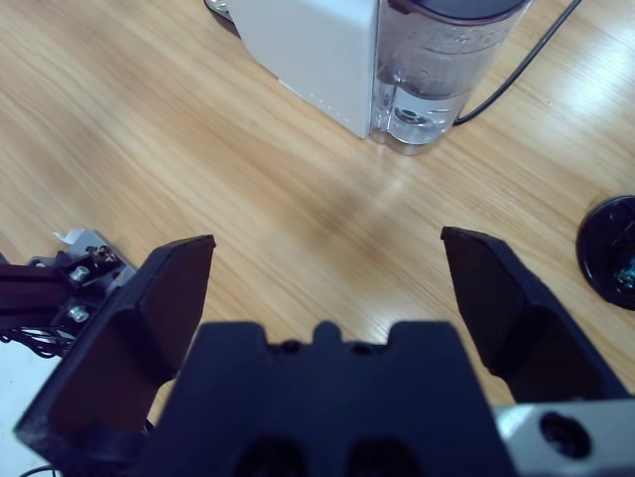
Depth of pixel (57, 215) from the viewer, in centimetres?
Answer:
Approx. 35.3 cm
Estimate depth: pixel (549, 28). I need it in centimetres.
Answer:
Approx. 31.4 cm
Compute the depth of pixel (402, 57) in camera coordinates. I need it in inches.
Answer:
Approx. 7.5 in
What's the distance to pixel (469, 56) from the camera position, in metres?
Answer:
Approx. 0.176 m
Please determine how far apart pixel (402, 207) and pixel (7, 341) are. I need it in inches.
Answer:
Approx. 15.7 in
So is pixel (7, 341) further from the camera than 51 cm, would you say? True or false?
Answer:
False
